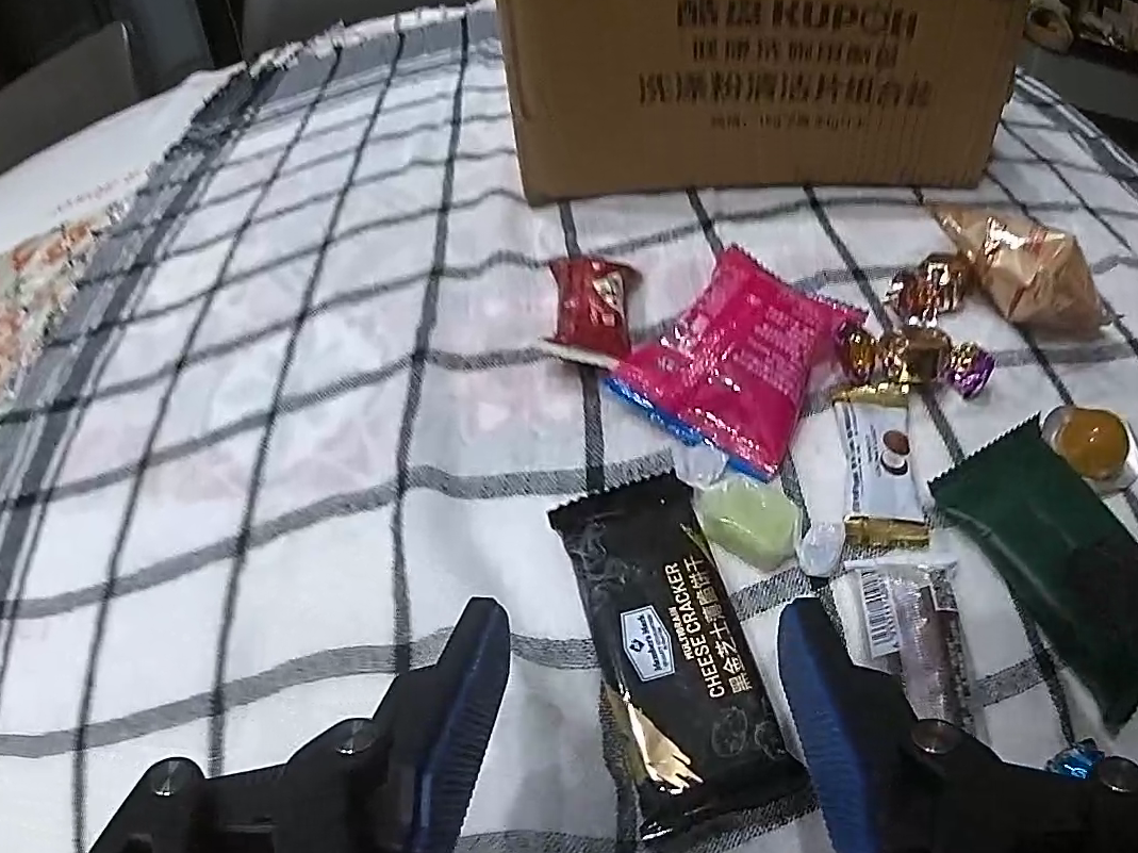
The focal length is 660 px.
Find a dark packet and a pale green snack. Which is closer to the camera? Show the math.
Dark packet: pixel (694, 715), depth: about 14.0 cm
Pale green snack: pixel (747, 518), depth: about 17.1 cm
Depths: 14.0 < 17.1
Closer to the camera: dark packet
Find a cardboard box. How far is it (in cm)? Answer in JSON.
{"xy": [701, 22], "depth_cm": 21.3}
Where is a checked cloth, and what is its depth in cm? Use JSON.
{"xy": [292, 426], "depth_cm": 20.6}
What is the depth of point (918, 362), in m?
0.199
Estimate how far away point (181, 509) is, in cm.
18.5
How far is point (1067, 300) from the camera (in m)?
0.203
